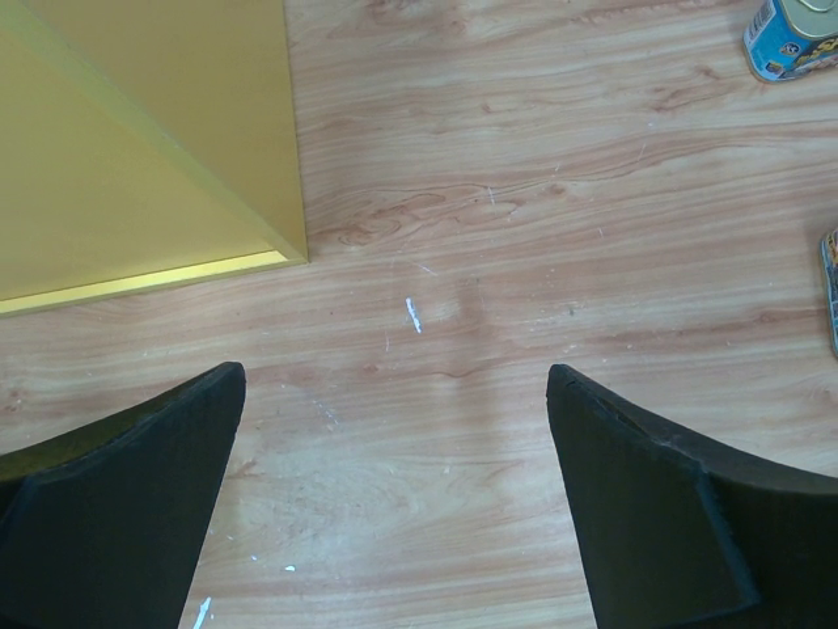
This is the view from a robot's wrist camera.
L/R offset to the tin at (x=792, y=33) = 10 inches to the right.
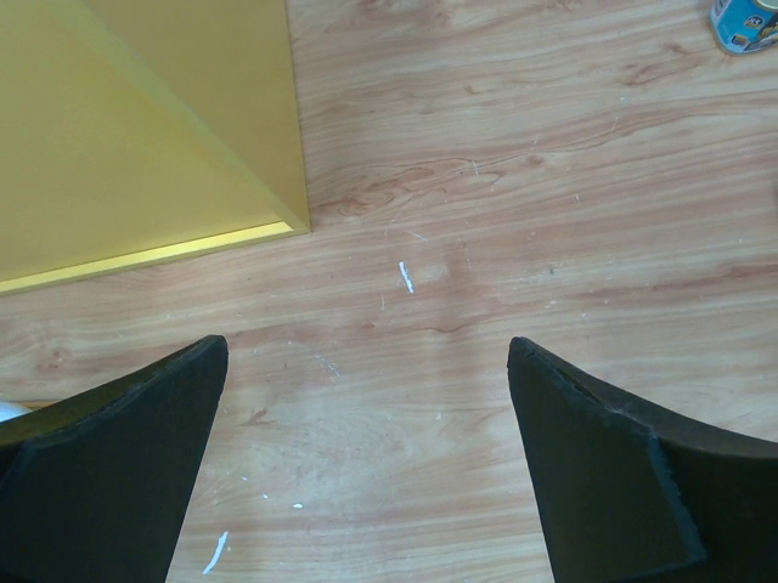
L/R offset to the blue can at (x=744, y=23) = 10 inches to the right.
